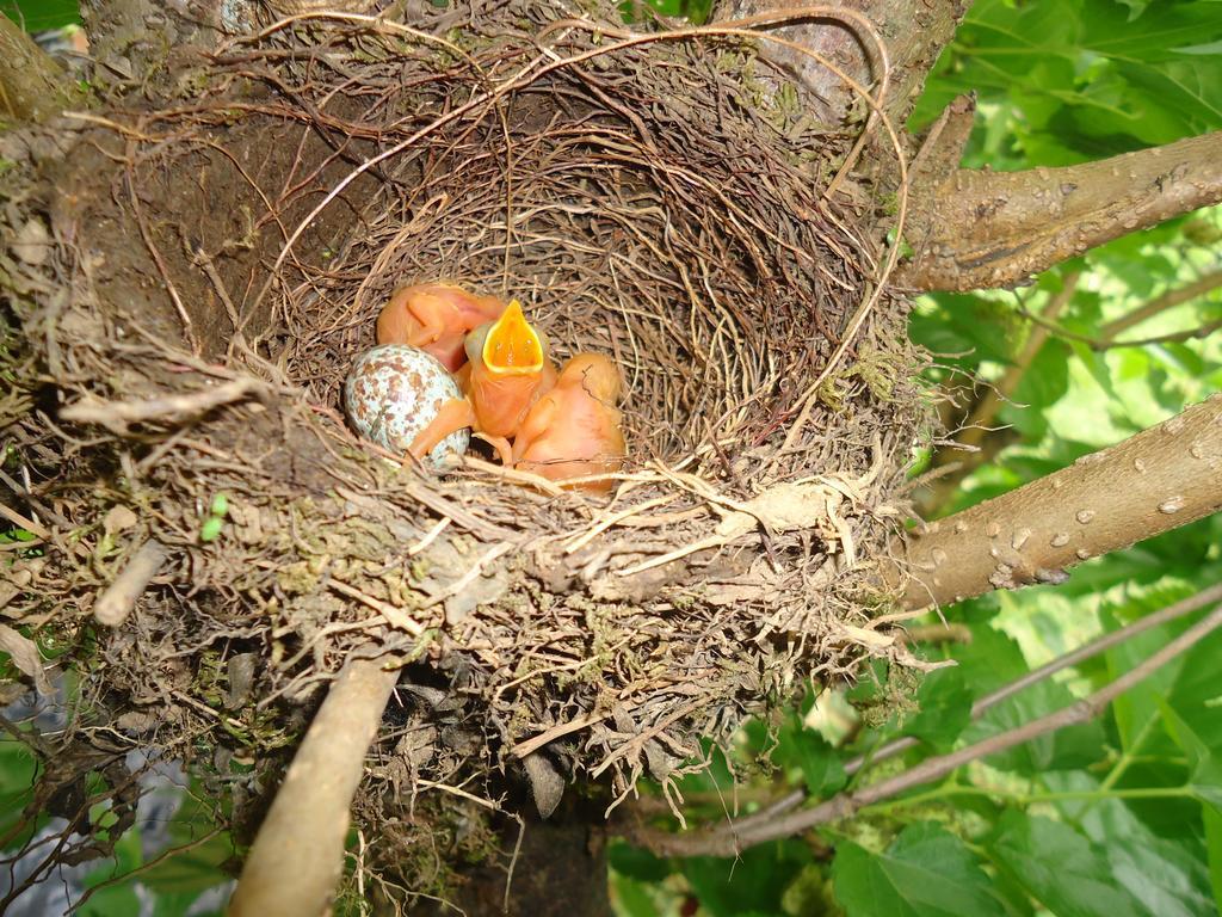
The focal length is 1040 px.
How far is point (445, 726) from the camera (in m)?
0.153
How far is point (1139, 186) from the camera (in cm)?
17.0
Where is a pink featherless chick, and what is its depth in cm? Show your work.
Location: (575, 425)
Opposite edges: (554, 479), (604, 356)
Size in the image = √((604 - 554)² + (479 - 356)²) = 133 px
Physical size ≈ 2.5 cm
Distance from the camera = focal length × physical size / size in the image = 1040 × 2.5 / 133 = 19.5 cm
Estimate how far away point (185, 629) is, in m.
0.147
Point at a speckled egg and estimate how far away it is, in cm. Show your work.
Location: (400, 399)
Opposite edges: (353, 361), (466, 450)
Size in the image = √((466 - 353)² + (450 - 361)²) = 144 px
Physical size ≈ 2.6 cm
Distance from the camera = focal length × physical size / size in the image = 1040 × 2.6 / 144 = 18.8 cm
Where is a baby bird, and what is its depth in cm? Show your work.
Location: (495, 385)
Opposite edges: (419, 456), (531, 326)
Size in the image = √((531 - 419)² + (456 - 326)²) = 172 px
Physical size ≈ 3.2 cm
Distance from the camera = focal length × physical size / size in the image = 1040 × 3.2 / 172 = 19.3 cm
